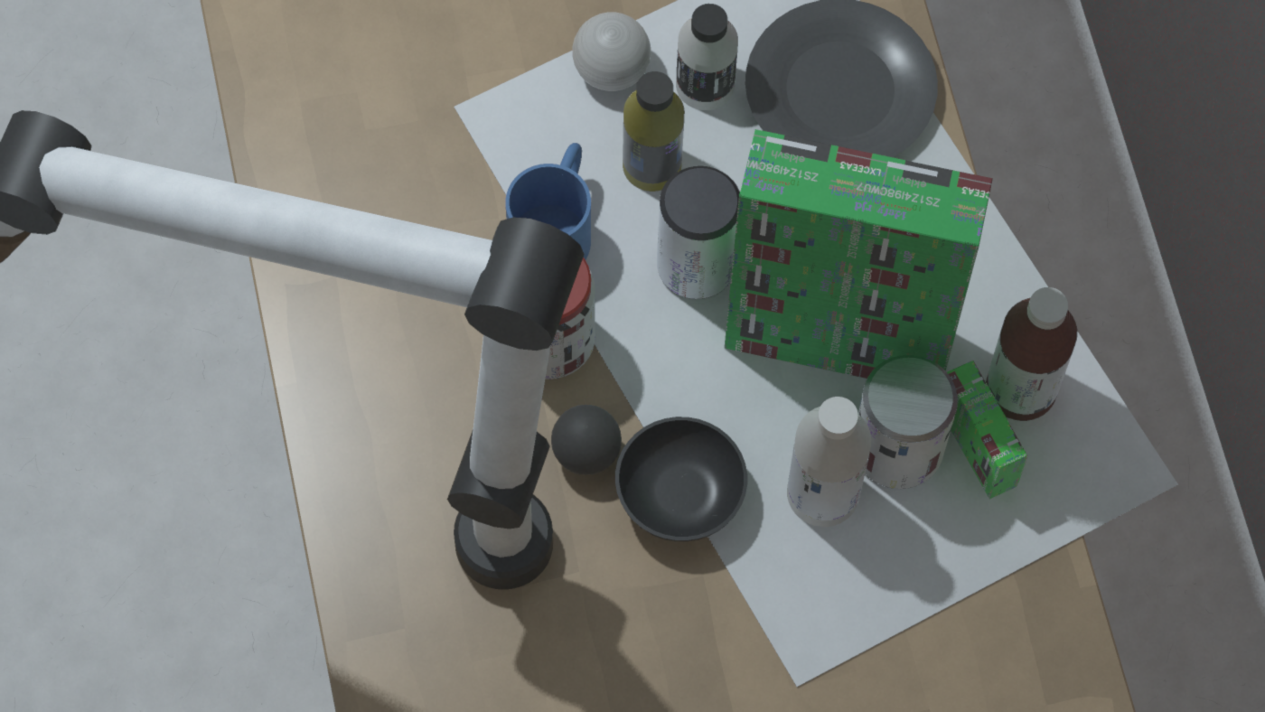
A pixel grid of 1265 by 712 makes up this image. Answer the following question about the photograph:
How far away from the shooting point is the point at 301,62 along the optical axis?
2.659 metres

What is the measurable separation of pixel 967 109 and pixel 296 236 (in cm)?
146.3

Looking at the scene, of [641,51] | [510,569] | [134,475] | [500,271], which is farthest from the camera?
[134,475]

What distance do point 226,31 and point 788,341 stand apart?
0.567m

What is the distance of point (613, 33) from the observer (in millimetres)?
2595

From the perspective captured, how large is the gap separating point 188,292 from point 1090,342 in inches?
37.52

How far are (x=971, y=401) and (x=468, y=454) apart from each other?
0.417m

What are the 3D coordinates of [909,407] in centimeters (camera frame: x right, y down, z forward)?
(21.6, 4.0, 241.8)

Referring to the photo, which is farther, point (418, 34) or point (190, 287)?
point (190, 287)

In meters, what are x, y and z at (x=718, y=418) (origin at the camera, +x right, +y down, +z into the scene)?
(0.070, 0.051, 2.531)

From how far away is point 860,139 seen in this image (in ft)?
8.615

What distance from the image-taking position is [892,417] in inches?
95.07

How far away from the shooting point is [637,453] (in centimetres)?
250.0

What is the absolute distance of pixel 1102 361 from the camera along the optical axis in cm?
326.3

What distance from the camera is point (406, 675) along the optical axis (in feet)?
8.019

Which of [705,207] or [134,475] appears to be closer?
[705,207]

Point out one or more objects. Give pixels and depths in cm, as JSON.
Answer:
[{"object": "can", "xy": [907, 419], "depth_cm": 241.4}, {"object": "bowl", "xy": [681, 479], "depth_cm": 250.6}]

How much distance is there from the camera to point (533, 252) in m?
1.984
